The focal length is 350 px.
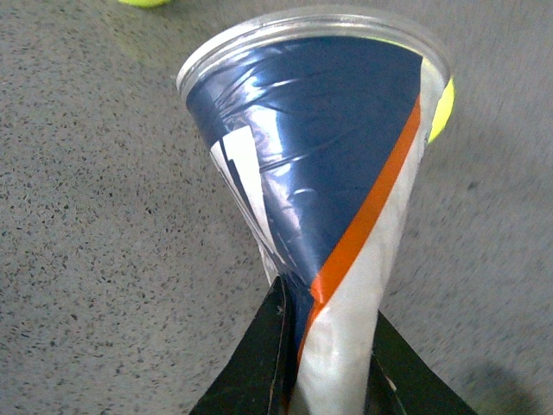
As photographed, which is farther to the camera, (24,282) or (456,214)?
(456,214)

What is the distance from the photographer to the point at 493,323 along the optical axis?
23.3 cm

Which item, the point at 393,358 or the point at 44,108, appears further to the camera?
the point at 44,108

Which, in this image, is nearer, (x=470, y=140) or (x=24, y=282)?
(x=24, y=282)

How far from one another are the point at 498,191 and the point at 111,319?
0.28m

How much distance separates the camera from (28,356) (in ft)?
0.61

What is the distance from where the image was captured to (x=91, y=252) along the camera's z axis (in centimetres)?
20.3

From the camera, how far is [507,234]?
9.88 inches

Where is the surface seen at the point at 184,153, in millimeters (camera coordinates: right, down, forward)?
(-61, -38, 227)

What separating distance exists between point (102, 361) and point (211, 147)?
0.16 meters

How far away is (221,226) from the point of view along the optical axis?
219 millimetres

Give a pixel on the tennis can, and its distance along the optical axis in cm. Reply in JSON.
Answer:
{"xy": [328, 172], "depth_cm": 7.6}

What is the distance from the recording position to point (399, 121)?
8.1 centimetres

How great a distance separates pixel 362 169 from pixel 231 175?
0.03 metres

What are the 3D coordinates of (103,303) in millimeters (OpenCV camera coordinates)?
(-101, 54, 198)

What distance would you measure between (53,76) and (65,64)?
0.01m

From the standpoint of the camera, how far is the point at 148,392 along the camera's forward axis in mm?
192

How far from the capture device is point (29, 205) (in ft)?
0.67
